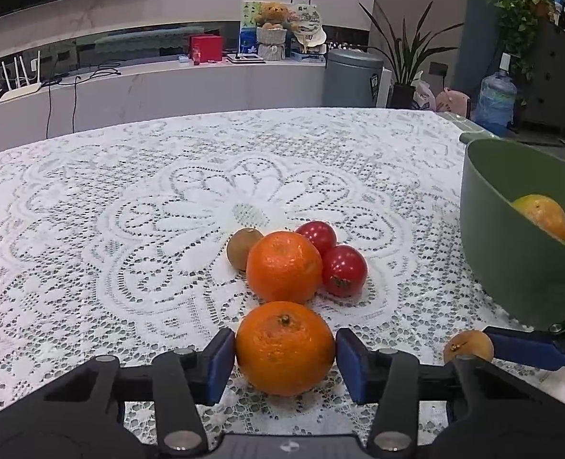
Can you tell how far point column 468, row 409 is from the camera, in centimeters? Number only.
6.3
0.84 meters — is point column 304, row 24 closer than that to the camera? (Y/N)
N
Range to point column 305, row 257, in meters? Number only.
0.195
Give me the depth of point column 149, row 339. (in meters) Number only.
0.181
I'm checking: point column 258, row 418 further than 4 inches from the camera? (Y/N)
Y
